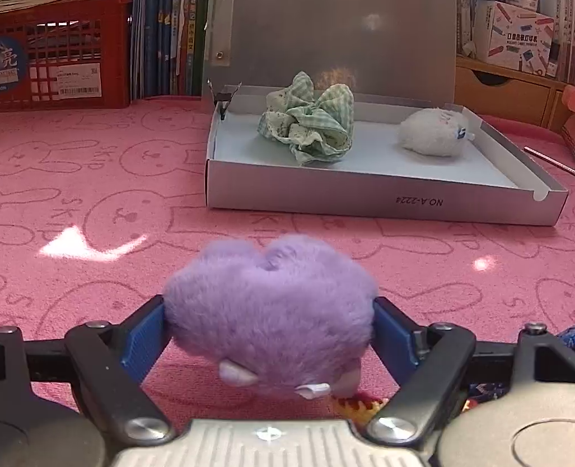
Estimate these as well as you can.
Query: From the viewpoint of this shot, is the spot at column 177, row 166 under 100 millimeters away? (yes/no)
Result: No.
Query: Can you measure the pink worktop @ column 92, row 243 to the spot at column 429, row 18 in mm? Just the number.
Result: 465
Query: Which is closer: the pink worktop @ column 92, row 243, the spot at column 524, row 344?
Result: spot at column 524, row 344
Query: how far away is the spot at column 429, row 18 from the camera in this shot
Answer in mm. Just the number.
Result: 459
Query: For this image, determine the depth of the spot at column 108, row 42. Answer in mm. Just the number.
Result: 421
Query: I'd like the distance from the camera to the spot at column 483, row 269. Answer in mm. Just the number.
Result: 254
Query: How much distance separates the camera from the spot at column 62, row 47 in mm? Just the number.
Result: 413
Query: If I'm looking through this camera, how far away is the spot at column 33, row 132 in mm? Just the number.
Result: 381
